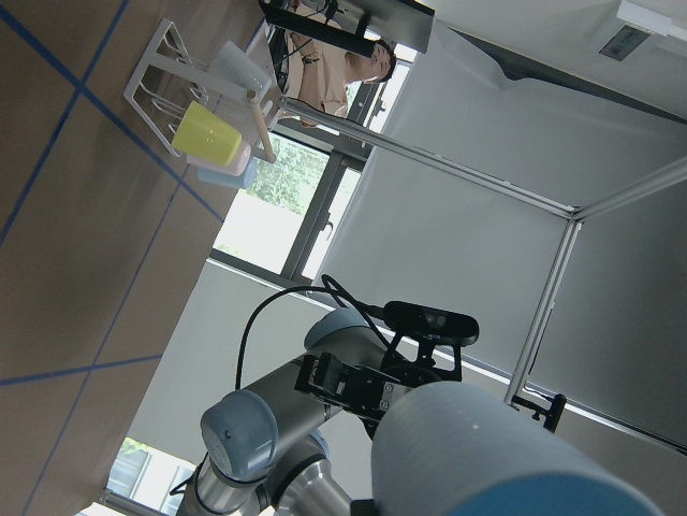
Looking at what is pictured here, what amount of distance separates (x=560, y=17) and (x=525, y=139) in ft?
2.08

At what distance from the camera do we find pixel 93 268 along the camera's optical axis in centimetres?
79.8

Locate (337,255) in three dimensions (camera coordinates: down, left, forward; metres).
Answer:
(-0.030, 0.035, 2.654)

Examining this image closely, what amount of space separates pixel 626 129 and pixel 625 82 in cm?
26.2

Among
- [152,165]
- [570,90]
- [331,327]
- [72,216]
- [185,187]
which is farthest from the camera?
[570,90]

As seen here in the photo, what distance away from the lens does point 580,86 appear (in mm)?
2891

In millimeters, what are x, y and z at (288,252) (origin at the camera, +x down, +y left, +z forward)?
(-51, 319, 2849)

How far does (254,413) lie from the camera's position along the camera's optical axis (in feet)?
1.58

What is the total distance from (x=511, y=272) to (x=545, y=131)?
863mm

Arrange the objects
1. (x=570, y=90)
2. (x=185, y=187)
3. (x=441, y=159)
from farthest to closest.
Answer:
1. (x=570, y=90)
2. (x=441, y=159)
3. (x=185, y=187)

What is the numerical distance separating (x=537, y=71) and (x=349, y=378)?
301.9cm

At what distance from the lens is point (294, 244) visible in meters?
2.83

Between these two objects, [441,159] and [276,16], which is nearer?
[276,16]

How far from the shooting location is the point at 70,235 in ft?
2.30

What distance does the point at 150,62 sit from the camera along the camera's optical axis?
70.0 cm

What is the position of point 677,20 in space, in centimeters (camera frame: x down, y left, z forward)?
(-107.7, -149.9, 222.3)

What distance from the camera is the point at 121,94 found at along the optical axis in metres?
0.69

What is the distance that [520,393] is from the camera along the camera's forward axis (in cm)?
139.7

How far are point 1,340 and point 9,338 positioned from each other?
13 mm

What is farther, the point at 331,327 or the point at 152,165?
the point at 152,165

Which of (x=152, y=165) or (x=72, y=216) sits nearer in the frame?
(x=72, y=216)

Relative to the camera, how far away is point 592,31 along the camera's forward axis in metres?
2.48

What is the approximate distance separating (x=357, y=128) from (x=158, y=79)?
728 mm
